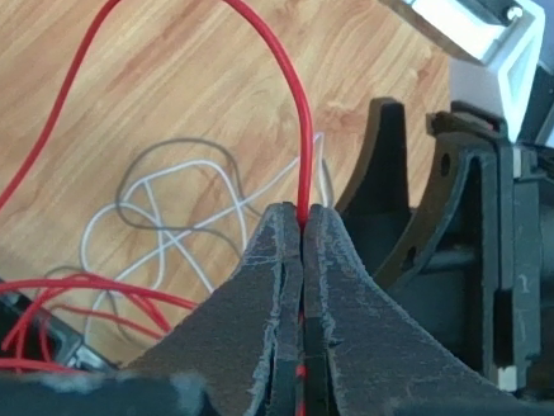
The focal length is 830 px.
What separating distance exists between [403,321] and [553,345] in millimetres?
415

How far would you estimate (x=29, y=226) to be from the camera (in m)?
0.50

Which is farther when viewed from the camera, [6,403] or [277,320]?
[277,320]

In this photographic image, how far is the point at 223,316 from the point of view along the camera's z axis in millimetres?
95

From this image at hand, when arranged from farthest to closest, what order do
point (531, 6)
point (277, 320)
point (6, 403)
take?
point (531, 6), point (277, 320), point (6, 403)

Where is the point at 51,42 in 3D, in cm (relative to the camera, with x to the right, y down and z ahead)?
(-14.7, -10.8, 53.3)

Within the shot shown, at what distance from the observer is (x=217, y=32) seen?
22.95 inches

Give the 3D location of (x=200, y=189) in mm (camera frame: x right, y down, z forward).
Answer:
(-50, -13, 553)

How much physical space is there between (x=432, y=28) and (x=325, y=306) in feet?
0.65

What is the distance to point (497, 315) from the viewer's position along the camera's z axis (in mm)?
269

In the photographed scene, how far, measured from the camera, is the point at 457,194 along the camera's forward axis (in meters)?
0.25

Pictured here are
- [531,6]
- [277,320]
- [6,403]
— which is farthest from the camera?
[531,6]

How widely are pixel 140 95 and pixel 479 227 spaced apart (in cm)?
34.0

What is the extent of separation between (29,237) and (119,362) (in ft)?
0.30

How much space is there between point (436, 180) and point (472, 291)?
3.7 centimetres

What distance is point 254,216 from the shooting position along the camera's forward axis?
0.56 metres

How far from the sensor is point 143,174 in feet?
1.77

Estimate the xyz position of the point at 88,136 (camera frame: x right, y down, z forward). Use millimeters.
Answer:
(-120, -47, 530)

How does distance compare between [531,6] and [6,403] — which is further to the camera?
[531,6]

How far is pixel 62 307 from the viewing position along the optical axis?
499 mm

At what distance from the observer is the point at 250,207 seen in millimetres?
564

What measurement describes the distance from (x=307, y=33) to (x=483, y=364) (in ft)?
1.30
